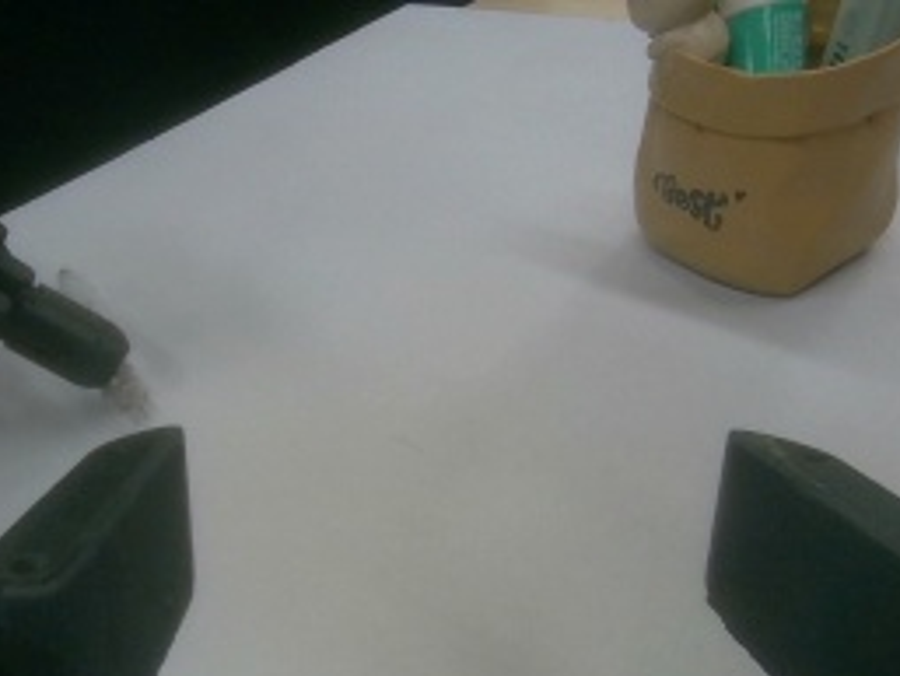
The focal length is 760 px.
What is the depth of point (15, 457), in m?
0.29
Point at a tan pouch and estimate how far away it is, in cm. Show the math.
Pixel: (765, 166)
Edges: (648, 111), (895, 161)
Size in pixels = sqrt((895 - 648)^2 + (161 - 111)^2) = 252 px
True size ≈ 7.6 cm
Distance = focal length * true size / size in pixels = 760 * 7.6 / 252 = 22.9 cm
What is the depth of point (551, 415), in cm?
24.6
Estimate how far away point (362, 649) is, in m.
0.20
